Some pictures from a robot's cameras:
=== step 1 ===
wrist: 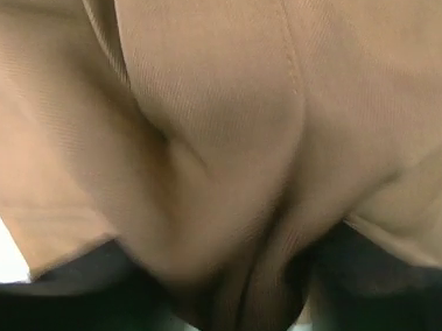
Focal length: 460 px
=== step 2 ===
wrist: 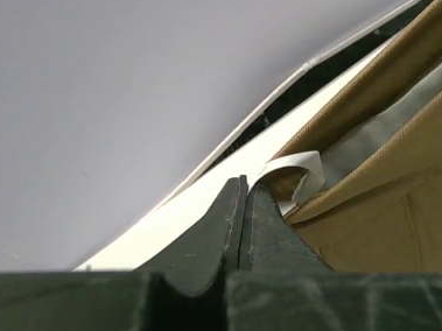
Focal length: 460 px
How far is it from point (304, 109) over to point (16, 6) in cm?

45.5 cm

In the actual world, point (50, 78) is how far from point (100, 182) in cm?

21.0 cm

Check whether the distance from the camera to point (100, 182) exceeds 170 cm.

No

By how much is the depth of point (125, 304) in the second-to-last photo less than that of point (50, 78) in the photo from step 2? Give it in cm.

52.9 cm

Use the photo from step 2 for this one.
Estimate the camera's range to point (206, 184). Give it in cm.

79.8 cm

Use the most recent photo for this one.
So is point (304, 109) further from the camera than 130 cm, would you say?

No

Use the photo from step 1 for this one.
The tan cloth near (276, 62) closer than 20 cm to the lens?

Yes

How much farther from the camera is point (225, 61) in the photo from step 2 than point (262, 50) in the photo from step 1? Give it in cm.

64.4 cm

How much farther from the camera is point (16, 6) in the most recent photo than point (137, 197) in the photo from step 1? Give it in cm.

44.9 cm

